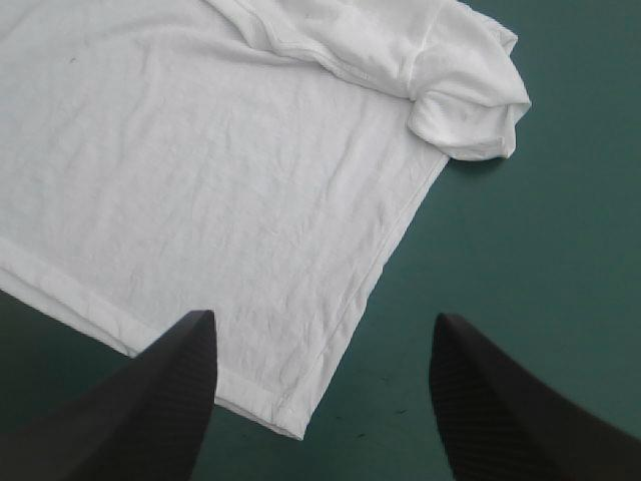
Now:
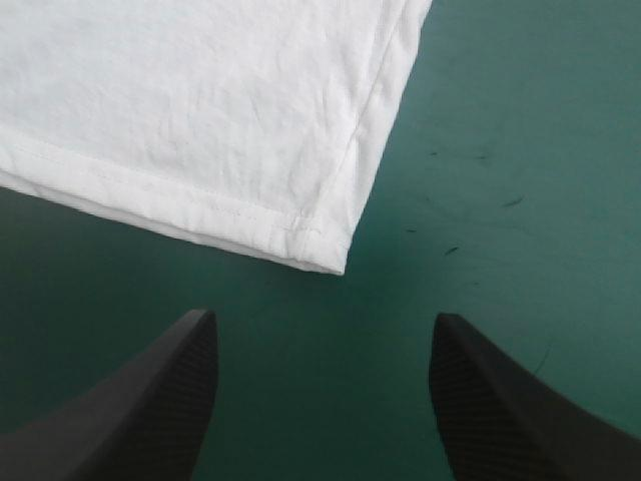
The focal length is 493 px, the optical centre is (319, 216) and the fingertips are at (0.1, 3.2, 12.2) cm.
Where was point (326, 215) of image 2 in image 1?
[298, 400]
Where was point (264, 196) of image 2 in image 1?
[263, 381]
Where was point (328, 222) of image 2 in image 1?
[298, 405]
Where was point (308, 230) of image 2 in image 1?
[286, 407]
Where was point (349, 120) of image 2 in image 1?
[321, 342]
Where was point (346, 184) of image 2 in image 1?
[313, 382]
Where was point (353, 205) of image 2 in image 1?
[315, 396]
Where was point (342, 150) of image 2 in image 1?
[314, 360]
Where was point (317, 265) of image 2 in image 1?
[288, 431]
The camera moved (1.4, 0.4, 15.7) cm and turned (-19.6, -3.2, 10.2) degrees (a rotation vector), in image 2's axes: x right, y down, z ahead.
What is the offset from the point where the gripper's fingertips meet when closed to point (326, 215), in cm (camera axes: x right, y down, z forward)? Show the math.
Match in image 1: (298, 400)
Lens distortion: small
Without the rotation = (298, 400) rotated by (19.6, 3.2, -10.2) degrees = (342, 223)
Parallax in x = 342 - 326 = 16 px
Pixels from centre = 342 - 319 = 23 px
Depth = (focal length · move right - pixels from centre · move ahead) / parallax = (493 · 1.4 - 23 · 15.7) / 16 = (690.2 - 361.1) / 16 = 329.1 / 16 = 20.6 cm
Right of the camera = (x - centre x) · depth / focal length = (326 - 319) · 20.6 / 493 = 0.3 cm
Down from the camera = (y - centre y) · depth / focal length = (215 - 216) · 20.6 / 493 = 0.0 cm
Offset = (right, down, depth) - fingertips = (0.3, 0.0, 20.6) - (0.1, 3.2, 12.2) = (0.2, -3.2, 8.4) cm
Would the fingertips close on that exact spot? no
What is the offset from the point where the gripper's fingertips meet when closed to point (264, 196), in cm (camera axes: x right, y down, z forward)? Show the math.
Match in image 1: (263, 381)
Lens distortion: small
Without the rotation = (263, 381) rotated by (19.6, 3.2, -10.2) degrees = (307, 212)
Parallax in x = 307 - 264 = 43 px
Pixels from centre = 307 - 319 = -12 px
Depth = (focal length · move right - pixels from centre · move ahead) / parallax = (493 · 1.4 - (-12) · 15.7) / 43 = (690.2 - (-188.4)) / 43 = 878.6 / 43 = 20.4 cm
Right of the camera = (x - centre x) · depth / focal length = (264 - 319) · 20.4 / 493 = -2.3 cm
Down from the camera = (y - centre y) · depth / focal length = (196 - 216) · 20.4 / 493 = -0.8 cm
Offset = (right, down, depth) - fingertips = (-2.3, -0.8, 20.4) - (0.1, 3.2, 12.2) = (-2.4, -4.0, 8.2) cm
Would the fingertips close on that exact spot? no
